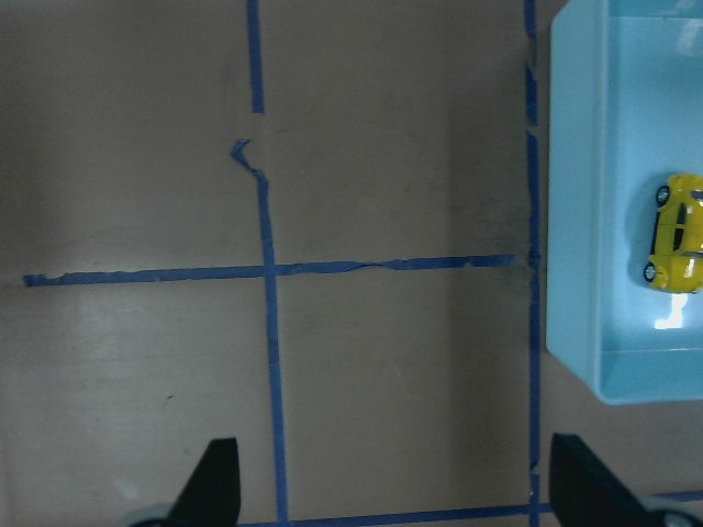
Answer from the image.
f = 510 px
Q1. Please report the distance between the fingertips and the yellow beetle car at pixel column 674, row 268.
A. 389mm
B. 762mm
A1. A.

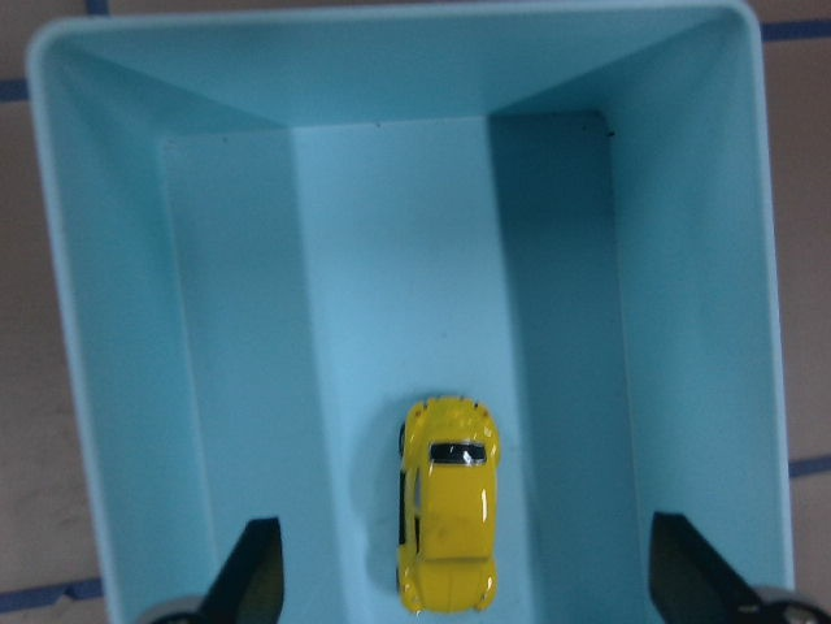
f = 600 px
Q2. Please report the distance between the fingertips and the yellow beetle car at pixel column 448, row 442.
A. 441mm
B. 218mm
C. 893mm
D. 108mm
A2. D.

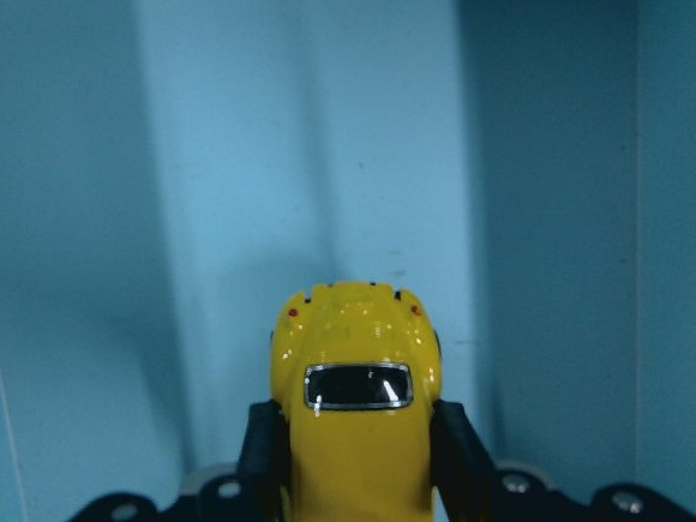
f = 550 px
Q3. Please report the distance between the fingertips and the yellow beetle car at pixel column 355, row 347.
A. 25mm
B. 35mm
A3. B.

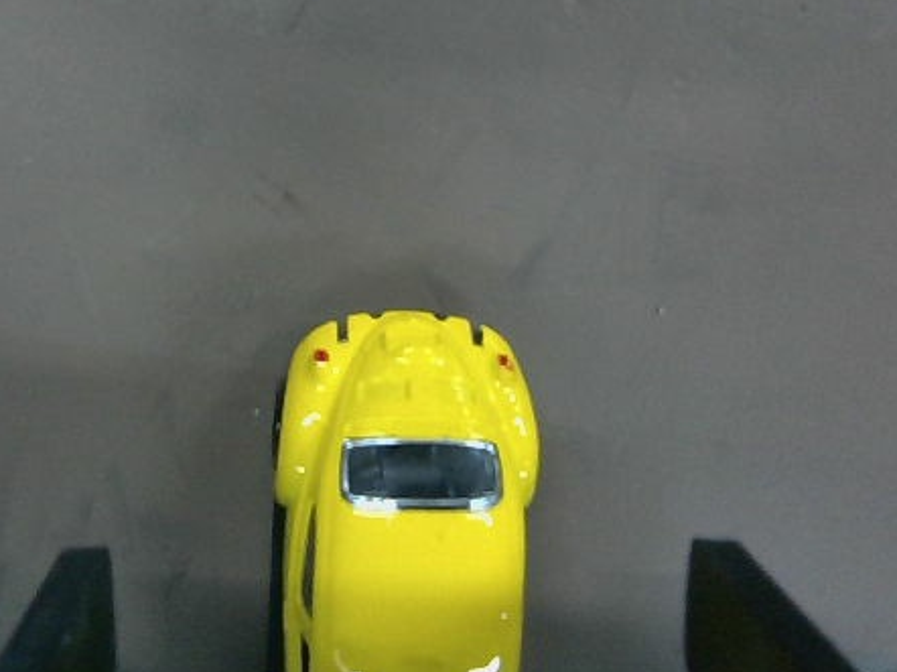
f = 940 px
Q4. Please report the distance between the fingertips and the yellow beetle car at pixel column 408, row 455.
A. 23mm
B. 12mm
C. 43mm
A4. A.

